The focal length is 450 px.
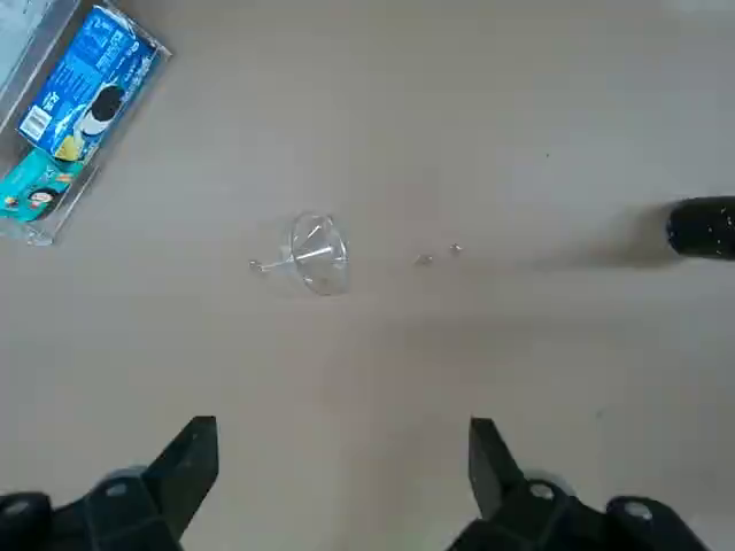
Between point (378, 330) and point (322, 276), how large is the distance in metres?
0.113

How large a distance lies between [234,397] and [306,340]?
137 mm

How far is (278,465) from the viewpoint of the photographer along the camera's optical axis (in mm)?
672

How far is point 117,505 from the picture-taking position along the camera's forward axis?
0.092m

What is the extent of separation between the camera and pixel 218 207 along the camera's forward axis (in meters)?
0.613

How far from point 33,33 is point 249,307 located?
0.398 metres

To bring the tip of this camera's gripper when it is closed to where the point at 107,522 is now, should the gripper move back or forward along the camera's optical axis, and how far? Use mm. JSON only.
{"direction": "back", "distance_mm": 70}

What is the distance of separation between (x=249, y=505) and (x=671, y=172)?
0.796 meters

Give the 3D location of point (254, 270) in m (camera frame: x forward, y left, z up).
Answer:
(0.628, 0.162, 0.016)

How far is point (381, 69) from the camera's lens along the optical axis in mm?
596

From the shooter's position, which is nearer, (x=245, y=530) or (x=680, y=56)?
(x=680, y=56)

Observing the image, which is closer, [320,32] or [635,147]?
[320,32]

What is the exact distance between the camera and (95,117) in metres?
0.548

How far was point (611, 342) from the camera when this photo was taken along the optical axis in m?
0.667

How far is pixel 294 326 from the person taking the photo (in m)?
0.642

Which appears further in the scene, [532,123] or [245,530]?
[245,530]

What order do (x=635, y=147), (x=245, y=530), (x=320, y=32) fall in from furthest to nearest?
(x=245, y=530), (x=635, y=147), (x=320, y=32)

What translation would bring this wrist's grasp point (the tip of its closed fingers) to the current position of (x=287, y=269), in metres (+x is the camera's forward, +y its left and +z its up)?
(0.473, 0.107, 0.069)

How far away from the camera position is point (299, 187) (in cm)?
61.4

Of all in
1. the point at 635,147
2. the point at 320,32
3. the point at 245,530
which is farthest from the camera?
the point at 245,530

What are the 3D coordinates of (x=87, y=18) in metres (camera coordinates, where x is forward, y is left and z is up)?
(0.510, 0.325, 0.304)

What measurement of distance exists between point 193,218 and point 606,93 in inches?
23.57

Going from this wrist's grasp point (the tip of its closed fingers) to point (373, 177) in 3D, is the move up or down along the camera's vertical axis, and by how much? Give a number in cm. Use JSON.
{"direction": "up", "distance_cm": 19.5}

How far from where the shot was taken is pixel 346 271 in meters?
0.634

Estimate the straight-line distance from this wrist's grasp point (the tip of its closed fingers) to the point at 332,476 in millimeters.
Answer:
581

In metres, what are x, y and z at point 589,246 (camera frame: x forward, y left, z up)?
(0.644, -0.320, 0.052)

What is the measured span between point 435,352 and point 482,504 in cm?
54.2
